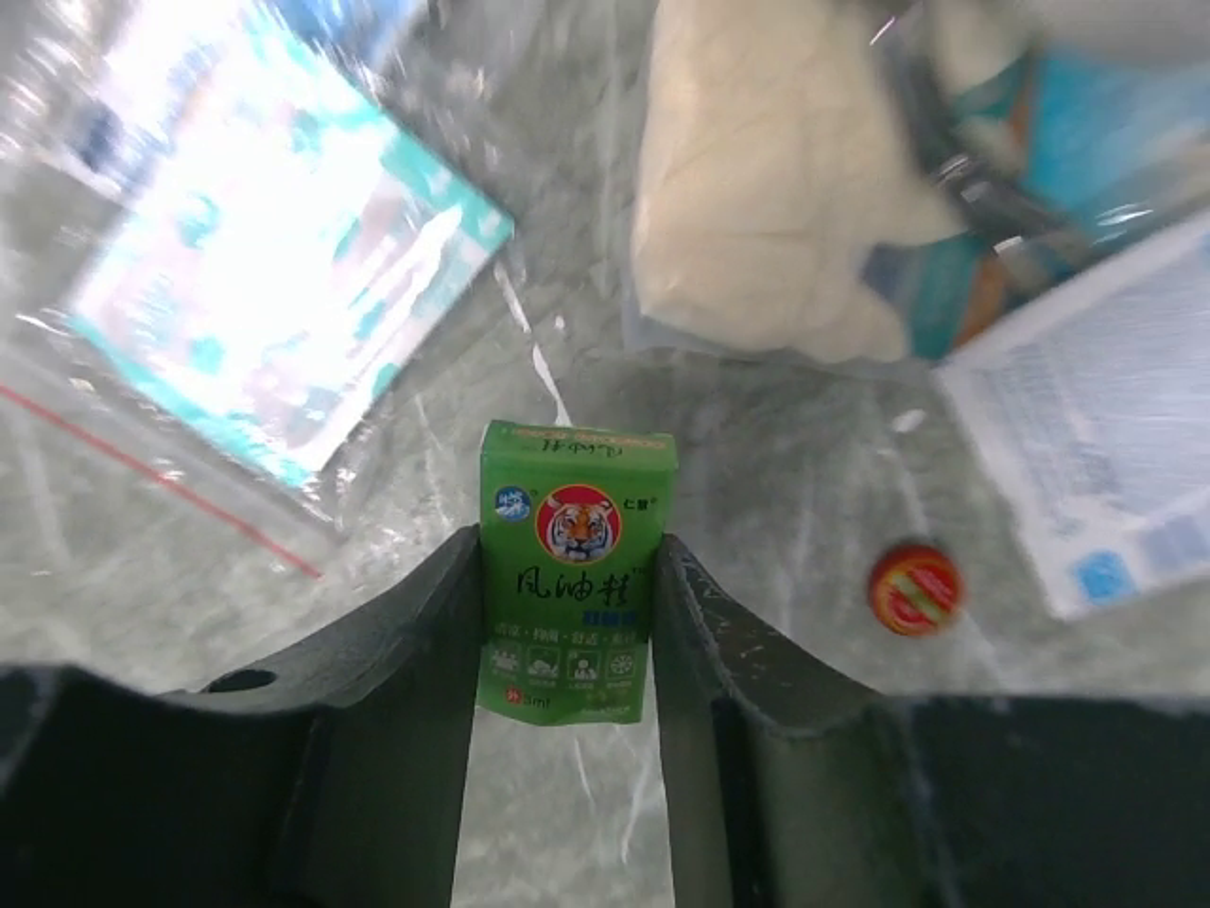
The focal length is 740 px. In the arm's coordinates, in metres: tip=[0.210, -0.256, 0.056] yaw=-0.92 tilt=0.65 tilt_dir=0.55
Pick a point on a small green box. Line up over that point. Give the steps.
Small green box: at (573, 500)
Where the gripper would land: (573, 546)
Offset right in the image ≈ 0.000 m
Offset up in the image ≈ 0.014 m
Image right, in the arm's axes = (cos(yaw), sin(yaw)) = (cos(-0.92), sin(-0.92)) = (0.606, -0.796)
Image up, in the arm's axes = (-sin(yaw), cos(yaw)) = (0.796, 0.606)
Move = offset right × image right + offset up × image up = 0.000 × (0.606, -0.796) + 0.014 × (0.796, 0.606) = (0.011, 0.008) m
Goal = tip + move = (0.210, -0.256) + (0.011, 0.008) = (0.221, -0.248) m
Length of the move = √(0.011² + 0.008²) = 0.014 m
Lined up before the move (within 0.02 m)? 0.014 < 0.02, so yes
